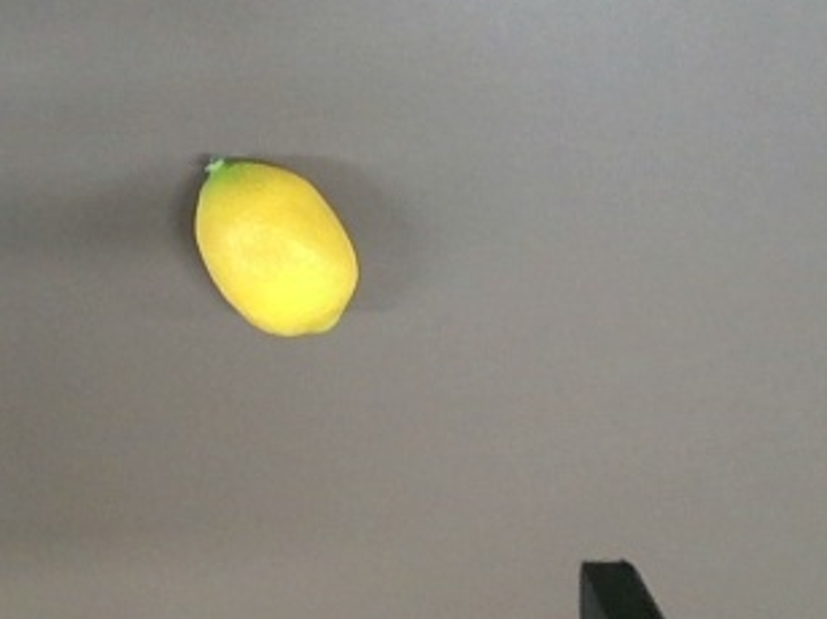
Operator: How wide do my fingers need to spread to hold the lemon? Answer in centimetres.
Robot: 6.1 centimeters
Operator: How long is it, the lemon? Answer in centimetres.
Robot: 8.8 centimeters
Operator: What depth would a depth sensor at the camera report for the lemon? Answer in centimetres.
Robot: 45.9 centimeters
